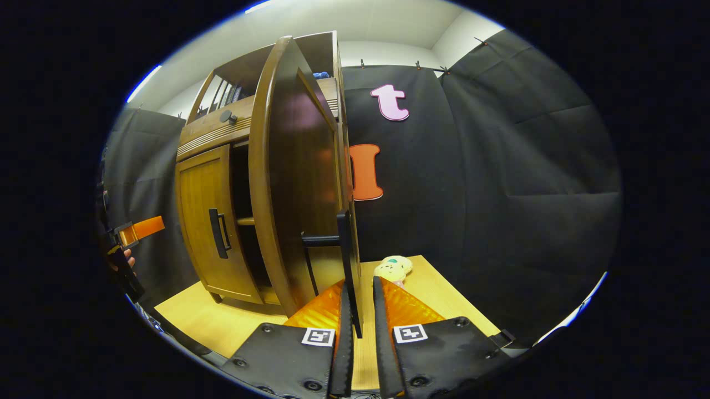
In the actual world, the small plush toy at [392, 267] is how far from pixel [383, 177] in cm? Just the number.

49.1

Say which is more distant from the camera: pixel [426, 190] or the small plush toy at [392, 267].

pixel [426, 190]

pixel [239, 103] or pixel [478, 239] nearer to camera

pixel [239, 103]

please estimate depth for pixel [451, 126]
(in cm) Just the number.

78.5

